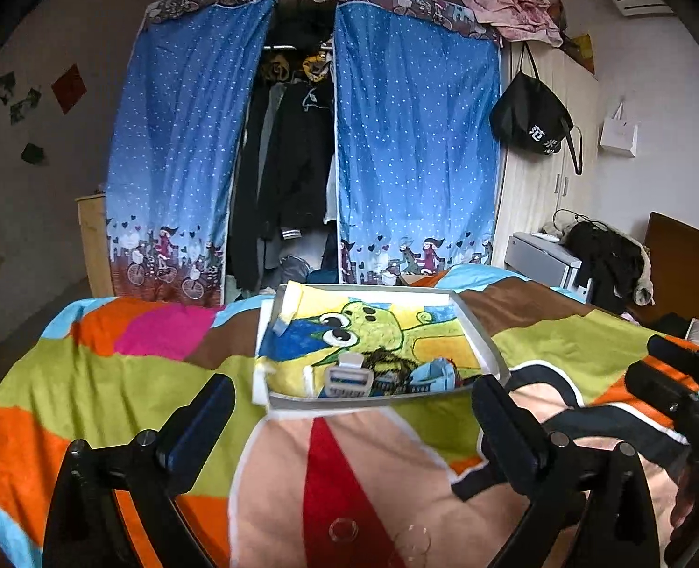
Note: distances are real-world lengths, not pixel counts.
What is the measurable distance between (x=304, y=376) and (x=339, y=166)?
31.25 inches

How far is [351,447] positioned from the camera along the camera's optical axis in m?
0.308

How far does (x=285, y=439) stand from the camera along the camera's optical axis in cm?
30.3

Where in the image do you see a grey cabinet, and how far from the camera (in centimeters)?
(540,259), 94.6 centimeters

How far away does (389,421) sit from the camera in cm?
33.9

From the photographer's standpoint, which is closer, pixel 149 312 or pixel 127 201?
pixel 149 312

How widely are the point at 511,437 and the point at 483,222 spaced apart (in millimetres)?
1130

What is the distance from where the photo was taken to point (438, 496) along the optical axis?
0.270 metres

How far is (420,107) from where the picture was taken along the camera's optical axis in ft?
2.998

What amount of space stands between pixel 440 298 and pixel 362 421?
12.67 inches

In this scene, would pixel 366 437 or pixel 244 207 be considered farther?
pixel 244 207

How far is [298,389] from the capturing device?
1.167 feet

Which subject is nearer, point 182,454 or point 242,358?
point 182,454

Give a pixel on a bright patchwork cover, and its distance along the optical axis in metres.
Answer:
[115,386], 0.322 metres

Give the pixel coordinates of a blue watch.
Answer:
(430, 377)

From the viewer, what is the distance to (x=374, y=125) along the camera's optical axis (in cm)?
93.0

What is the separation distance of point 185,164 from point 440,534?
3.978 feet

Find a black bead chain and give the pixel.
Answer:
(390, 363)

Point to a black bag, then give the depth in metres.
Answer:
(530, 119), 0.805 metres

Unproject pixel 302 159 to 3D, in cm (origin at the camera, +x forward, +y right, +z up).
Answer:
(96.1, -17.0, 45.2)

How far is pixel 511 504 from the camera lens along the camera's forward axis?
9.84 inches

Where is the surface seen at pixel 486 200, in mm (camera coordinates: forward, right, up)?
(1017, 546, 339)

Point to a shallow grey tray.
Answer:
[480,342]
